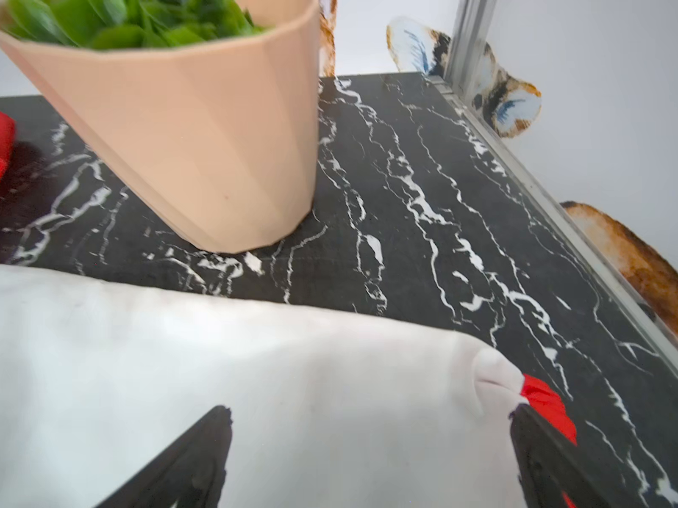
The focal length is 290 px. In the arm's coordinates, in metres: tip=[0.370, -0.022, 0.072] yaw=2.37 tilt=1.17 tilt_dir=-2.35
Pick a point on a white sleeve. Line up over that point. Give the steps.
White sleeve: pixel (240, 360)
Going straight down, the gripper lands at: (370, 446)
Offset right in the image ≈ -0.070 m
Offset up in the image ≈ 0.036 m
Image right, in the arm's axes = (cos(yaw), sin(yaw)) = (cos(2.37), sin(2.37)) = (-0.717, 0.697)
Image up, in the arm's axes = (-sin(yaw), cos(yaw)) = (-0.697, -0.717)
Move = offset right × image right + offset up × image up = -0.070 × (-0.717, 0.697) + 0.036 × (-0.697, -0.717) = (0.025, -0.075) m
Target = tip + move = (0.370, -0.022) + (0.025, -0.075) = (0.395, -0.097) m
Length of the move = √(0.025² + (-0.075)²) = 0.079 m
Lined up before the move (within 0.02 m)? 0.079 ≥ 0.02, so no
